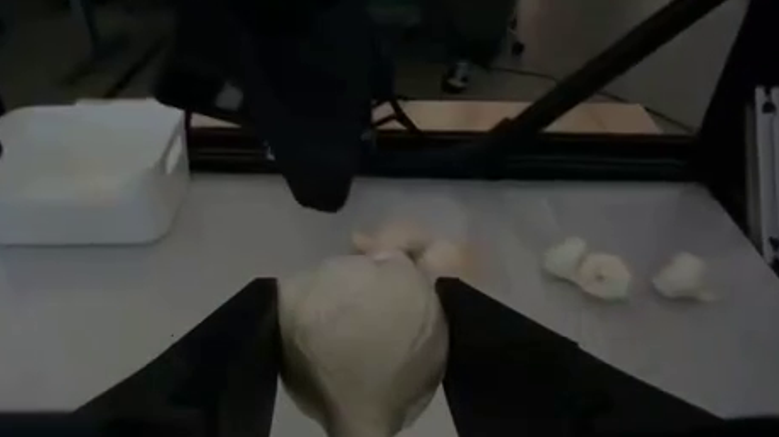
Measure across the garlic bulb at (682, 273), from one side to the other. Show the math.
Physical size ≈ 3.6 cm
Opposite edges: (682, 252), (682, 298)
Apparent size = 298 − 252 = 46 px
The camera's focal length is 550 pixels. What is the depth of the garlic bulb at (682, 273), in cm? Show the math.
Depth = focal length × physical size ÷ apparent size = 550 × 3.6 ÷ 46 = 43.0 cm
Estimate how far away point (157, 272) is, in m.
0.497
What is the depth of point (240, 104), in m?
0.171
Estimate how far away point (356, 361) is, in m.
0.097
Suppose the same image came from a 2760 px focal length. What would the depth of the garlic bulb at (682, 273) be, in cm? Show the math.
Depth = focal length × physical size ÷ apparent size = 2760 × 3.6 ÷ 46 = 216.0 cm
